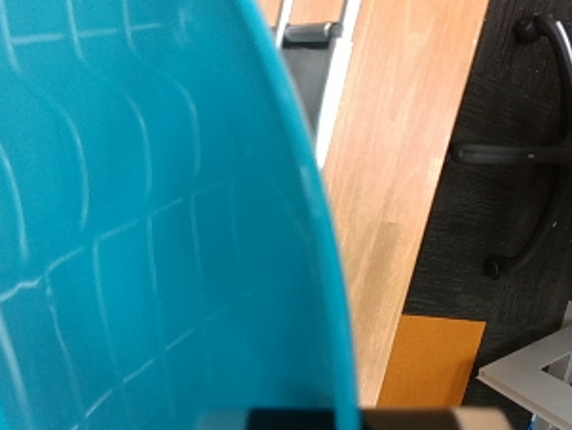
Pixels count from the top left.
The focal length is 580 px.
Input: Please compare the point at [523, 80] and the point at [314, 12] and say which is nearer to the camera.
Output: The point at [314, 12]
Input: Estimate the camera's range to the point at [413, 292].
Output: 142 cm
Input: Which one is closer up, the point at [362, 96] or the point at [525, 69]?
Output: The point at [362, 96]
